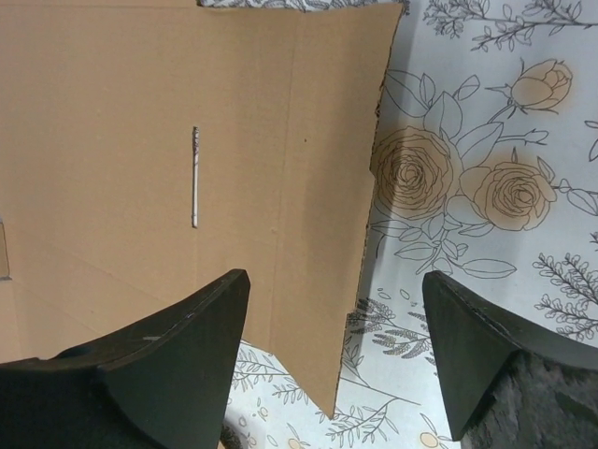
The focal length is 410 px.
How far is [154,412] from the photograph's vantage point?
0.078 meters

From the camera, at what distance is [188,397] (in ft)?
0.306

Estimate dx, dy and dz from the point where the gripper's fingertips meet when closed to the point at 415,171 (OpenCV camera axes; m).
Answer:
(0.035, -0.042, 0.017)

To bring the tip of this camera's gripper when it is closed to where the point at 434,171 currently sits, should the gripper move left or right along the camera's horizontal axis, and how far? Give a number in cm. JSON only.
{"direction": "right", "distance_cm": 4.2}

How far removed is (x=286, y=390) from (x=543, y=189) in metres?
0.174

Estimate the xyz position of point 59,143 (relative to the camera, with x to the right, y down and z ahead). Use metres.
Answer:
(-0.178, -0.060, 0.318)

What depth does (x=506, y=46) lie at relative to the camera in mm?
138

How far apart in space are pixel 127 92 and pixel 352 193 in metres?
0.178

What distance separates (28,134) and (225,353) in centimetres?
31.2

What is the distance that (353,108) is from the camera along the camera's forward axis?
156mm

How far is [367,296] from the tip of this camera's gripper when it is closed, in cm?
4.9

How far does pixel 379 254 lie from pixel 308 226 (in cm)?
3.9

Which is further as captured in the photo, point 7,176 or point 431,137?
point 7,176

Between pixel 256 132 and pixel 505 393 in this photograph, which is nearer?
pixel 505 393

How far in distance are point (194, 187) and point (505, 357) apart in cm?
20.3

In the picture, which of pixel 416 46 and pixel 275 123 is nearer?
pixel 416 46

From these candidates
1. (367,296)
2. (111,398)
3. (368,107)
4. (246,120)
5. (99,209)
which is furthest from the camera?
(99,209)

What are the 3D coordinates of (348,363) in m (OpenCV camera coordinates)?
(0.026, 0.071, 0.205)

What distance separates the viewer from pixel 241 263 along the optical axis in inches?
9.21

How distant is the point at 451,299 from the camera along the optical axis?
4.34 inches

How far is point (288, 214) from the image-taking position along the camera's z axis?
20.8 cm

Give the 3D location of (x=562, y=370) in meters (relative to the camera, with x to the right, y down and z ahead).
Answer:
(0.038, 0.021, 0.055)

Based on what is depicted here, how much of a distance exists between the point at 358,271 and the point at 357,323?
4.9cm

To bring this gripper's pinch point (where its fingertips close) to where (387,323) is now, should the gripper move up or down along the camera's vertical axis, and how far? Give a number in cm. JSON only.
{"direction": "down", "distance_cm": 2.7}

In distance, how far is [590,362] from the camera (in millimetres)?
59

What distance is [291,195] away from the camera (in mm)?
205

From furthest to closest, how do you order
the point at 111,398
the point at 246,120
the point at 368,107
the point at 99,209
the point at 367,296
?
the point at 99,209, the point at 246,120, the point at 367,296, the point at 368,107, the point at 111,398
